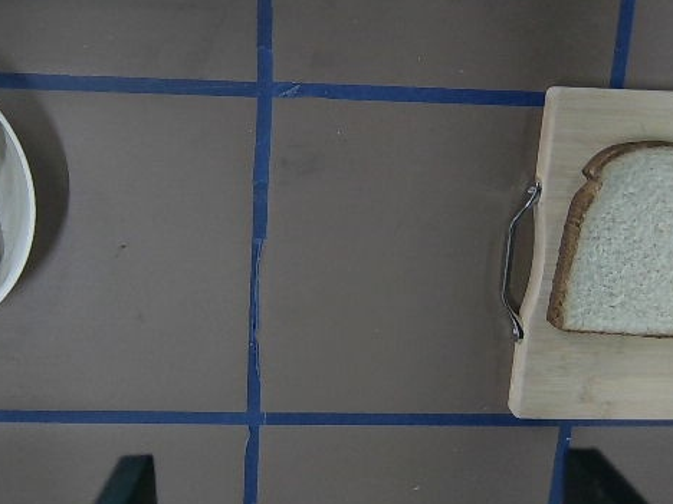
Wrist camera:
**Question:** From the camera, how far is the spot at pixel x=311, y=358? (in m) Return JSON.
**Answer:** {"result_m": 0.485}

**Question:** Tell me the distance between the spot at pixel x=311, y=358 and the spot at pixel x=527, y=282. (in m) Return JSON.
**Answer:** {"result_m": 0.163}

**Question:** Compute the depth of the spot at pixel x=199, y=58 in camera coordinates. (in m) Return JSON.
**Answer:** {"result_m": 0.422}

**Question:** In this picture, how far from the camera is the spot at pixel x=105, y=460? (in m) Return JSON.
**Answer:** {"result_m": 0.490}

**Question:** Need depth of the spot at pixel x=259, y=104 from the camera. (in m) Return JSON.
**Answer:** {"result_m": 0.433}

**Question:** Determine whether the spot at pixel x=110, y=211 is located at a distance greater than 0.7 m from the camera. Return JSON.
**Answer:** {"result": false}

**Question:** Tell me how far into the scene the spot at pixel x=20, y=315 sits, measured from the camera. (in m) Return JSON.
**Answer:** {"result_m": 0.455}

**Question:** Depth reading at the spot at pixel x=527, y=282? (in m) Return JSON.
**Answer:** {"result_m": 0.486}

